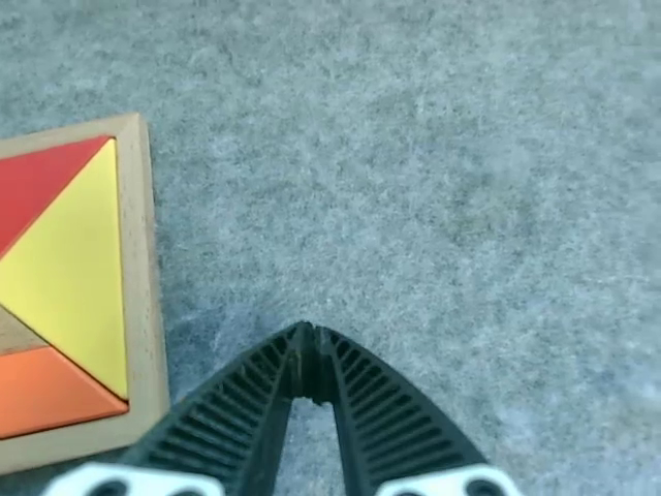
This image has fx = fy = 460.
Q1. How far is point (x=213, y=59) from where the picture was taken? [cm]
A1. 19.9 cm

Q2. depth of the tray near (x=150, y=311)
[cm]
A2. 15.4 cm

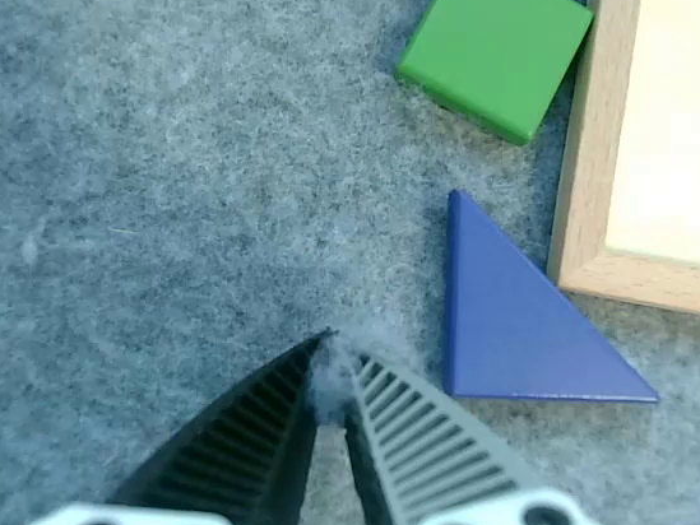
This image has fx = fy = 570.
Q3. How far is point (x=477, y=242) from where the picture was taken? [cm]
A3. 12.6 cm

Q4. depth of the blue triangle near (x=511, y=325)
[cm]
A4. 12.4 cm

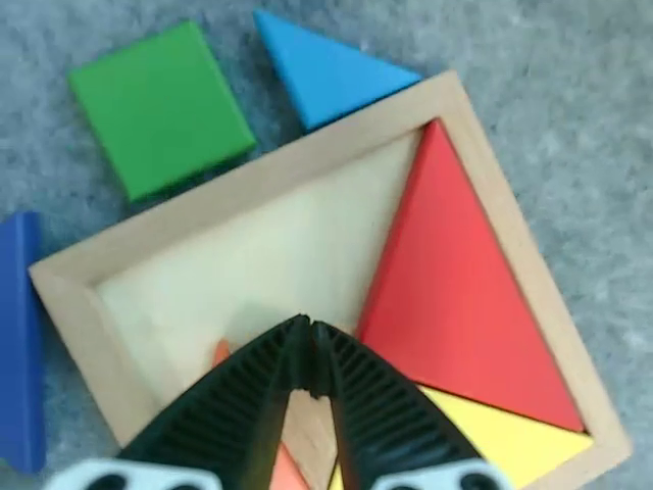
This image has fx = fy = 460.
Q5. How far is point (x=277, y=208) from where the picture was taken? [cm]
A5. 12.8 cm

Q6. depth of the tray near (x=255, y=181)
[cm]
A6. 12.0 cm

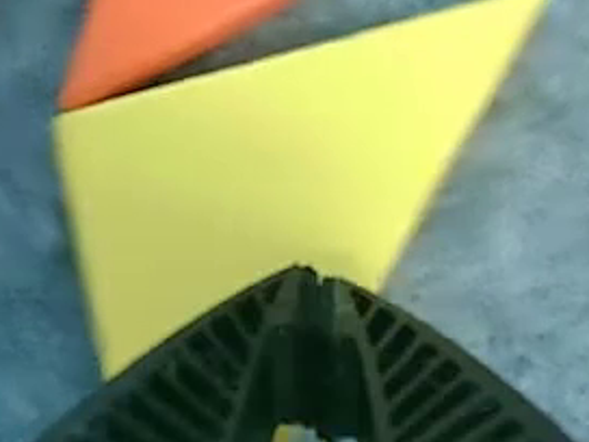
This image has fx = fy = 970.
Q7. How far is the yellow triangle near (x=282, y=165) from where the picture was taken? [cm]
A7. 12.6 cm

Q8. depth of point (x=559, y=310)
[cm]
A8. 13.5 cm

